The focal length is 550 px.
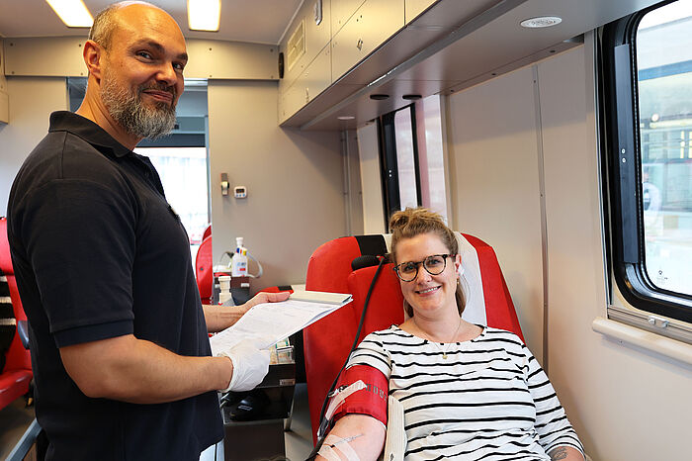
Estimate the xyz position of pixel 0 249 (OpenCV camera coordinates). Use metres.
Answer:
(-2.07, 0.12, 3.29)

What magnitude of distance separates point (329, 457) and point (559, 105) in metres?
1.69

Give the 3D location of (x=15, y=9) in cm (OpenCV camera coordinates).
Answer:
(-217, -145, 361)

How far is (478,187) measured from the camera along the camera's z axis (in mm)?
2963

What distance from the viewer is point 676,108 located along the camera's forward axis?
183 cm

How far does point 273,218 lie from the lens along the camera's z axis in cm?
464

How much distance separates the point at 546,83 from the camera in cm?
239

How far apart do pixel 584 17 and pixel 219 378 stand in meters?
1.60

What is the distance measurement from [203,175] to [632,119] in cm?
779

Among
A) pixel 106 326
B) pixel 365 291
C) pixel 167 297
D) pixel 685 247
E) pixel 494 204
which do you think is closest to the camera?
pixel 106 326

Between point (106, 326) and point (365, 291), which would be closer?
point (106, 326)

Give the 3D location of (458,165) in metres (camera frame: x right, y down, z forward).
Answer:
(0.64, -0.37, 3.14)

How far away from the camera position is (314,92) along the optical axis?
3322mm

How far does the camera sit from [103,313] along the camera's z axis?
3.12 ft

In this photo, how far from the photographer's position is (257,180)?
461 centimetres

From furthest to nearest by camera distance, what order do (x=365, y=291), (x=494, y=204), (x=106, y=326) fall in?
(x=494, y=204) → (x=365, y=291) → (x=106, y=326)

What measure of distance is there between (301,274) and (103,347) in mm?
3728

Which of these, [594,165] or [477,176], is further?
[477,176]

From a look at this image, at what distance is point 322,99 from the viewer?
3.35m

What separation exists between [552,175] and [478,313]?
0.70 m

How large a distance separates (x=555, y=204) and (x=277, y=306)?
1372 millimetres

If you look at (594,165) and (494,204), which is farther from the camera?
(494,204)

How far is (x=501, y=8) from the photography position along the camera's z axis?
170 cm
